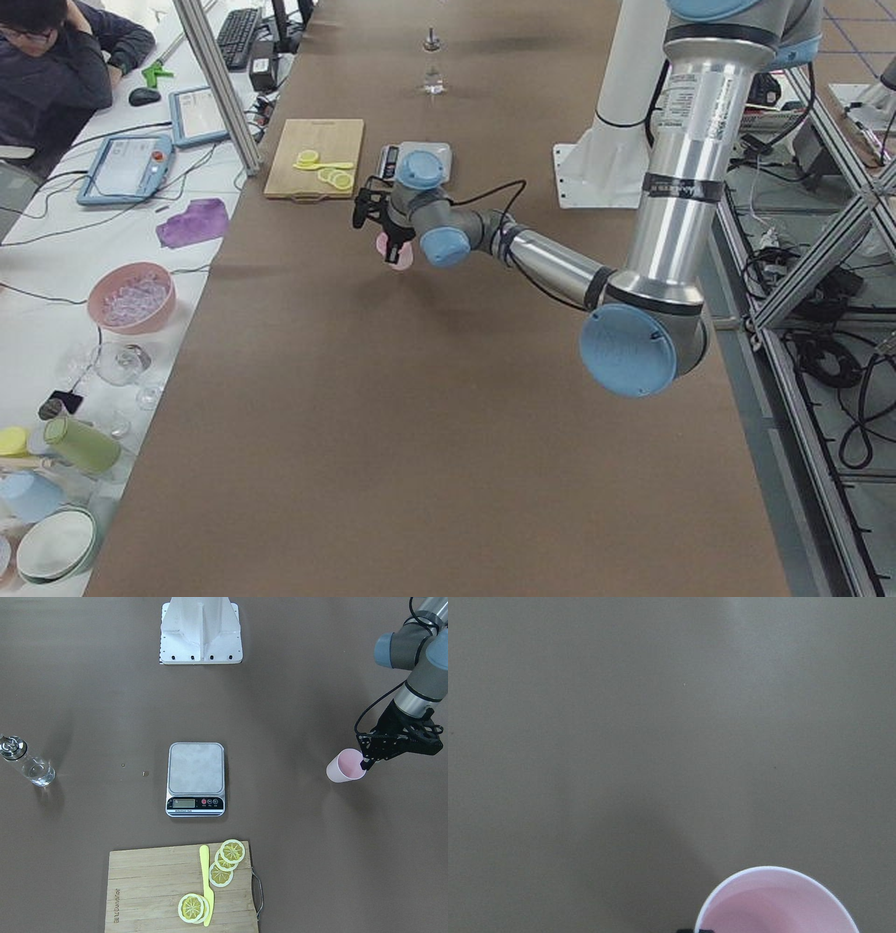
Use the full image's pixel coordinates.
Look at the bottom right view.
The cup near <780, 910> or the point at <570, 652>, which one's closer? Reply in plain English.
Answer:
Of the point at <570, 652> and the cup near <780, 910>, the shallower in depth is the cup near <780, 910>.
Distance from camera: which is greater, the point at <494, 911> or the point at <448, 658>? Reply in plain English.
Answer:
Of the point at <494, 911> and the point at <448, 658>, the one sitting further away is the point at <448, 658>.
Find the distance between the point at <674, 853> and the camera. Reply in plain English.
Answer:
The point at <674, 853> appears at a camera distance of 24.7 centimeters.
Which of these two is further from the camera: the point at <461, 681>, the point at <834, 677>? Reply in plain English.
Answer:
Given the point at <461, 681> and the point at <834, 677>, the farther one from the lens is the point at <834, 677>.
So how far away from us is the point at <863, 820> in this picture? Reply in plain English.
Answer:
In camera coordinates, the point at <863, 820> has a depth of 27.4 centimeters.
